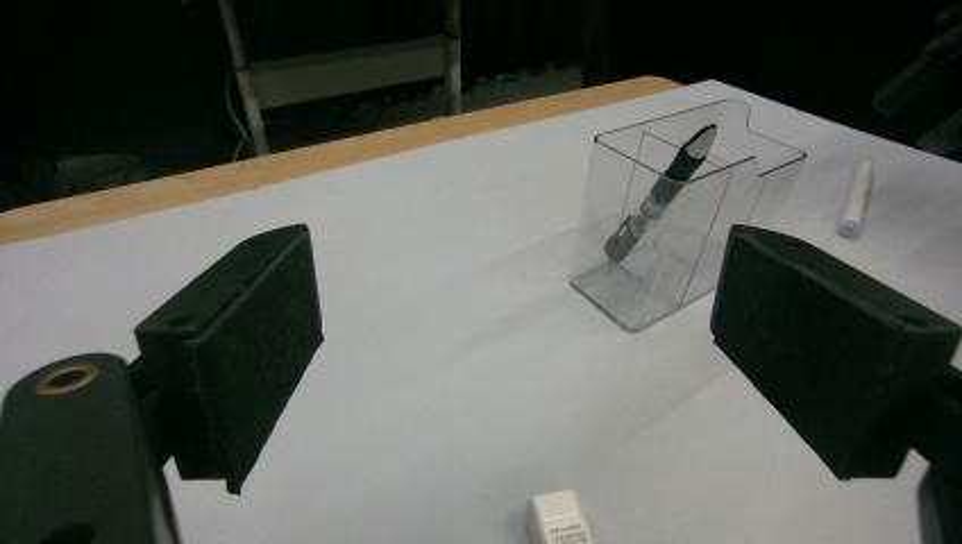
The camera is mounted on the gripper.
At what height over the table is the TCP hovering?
around 0.141m

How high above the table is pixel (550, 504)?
around 0.020m

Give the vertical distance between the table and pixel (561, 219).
around 0.000m

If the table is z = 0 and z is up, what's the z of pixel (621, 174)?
around 0.093m

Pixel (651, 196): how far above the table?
around 0.090m

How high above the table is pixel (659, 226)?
around 0.077m

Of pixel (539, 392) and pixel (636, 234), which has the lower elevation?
pixel (539, 392)

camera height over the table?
around 0.213m

